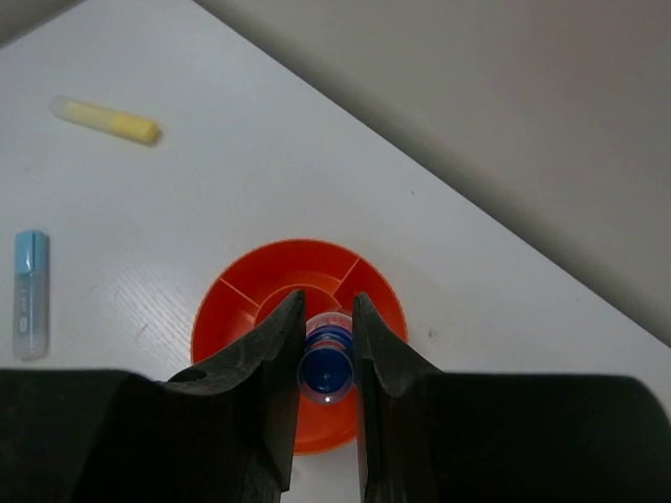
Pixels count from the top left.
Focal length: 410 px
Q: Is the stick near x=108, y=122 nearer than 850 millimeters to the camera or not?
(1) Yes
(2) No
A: 1
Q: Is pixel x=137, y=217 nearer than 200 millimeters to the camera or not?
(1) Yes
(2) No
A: 2
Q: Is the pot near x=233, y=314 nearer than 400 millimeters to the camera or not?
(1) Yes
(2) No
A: 1
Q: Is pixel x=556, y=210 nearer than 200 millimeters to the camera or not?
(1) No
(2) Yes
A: 1
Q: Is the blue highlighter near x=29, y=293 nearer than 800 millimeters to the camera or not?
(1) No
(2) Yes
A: 2
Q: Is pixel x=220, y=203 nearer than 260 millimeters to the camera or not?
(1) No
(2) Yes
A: 1
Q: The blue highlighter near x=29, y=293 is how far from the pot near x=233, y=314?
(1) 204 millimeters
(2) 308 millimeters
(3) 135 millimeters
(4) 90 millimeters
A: 1
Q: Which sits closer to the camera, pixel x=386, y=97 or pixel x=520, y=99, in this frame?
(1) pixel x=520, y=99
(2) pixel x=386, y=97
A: 1
